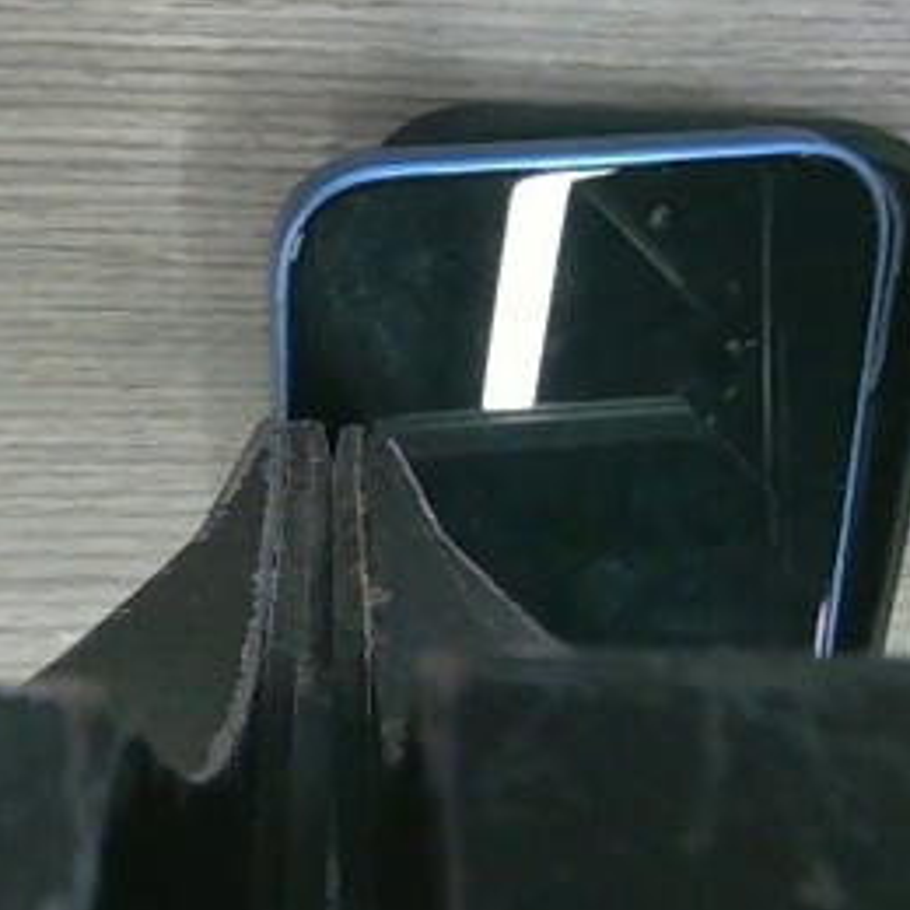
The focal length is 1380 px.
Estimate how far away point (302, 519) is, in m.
0.117
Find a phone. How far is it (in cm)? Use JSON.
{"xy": [614, 344], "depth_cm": 16.6}
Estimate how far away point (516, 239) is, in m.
0.160
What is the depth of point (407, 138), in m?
0.165
